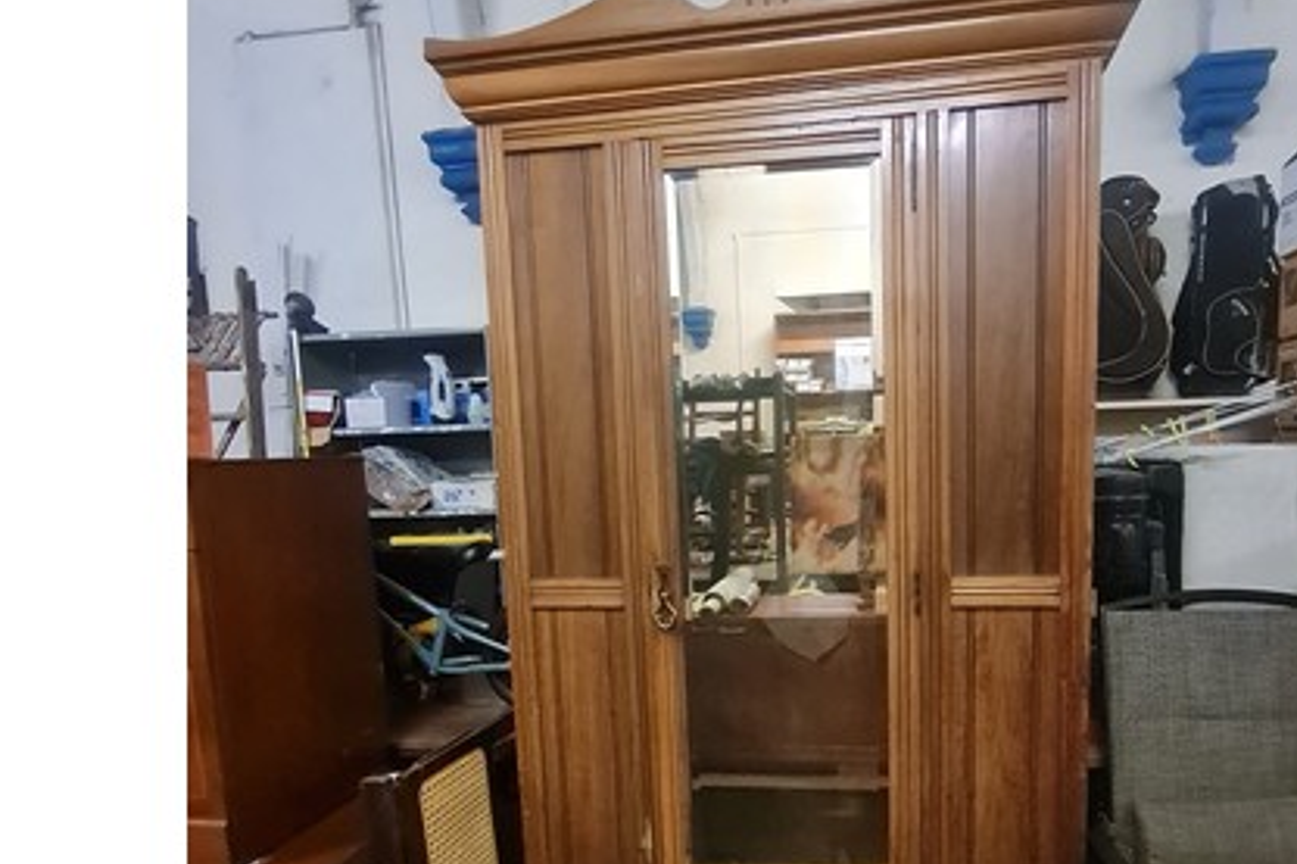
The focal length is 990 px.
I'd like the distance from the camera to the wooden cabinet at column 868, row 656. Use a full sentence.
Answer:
The camera's distance to the wooden cabinet at column 868, row 656 comes out to 1.80 metres.
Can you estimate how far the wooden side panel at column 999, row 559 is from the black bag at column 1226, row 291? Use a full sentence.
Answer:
The vector from the black bag at column 1226, row 291 to the wooden side panel at column 999, row 559 has a length of 1.13 metres.
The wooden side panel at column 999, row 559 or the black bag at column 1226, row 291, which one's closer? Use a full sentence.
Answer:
Looking at the black bag at column 1226, row 291 and the wooden side panel at column 999, row 559, the camera sits closer to the wooden side panel.
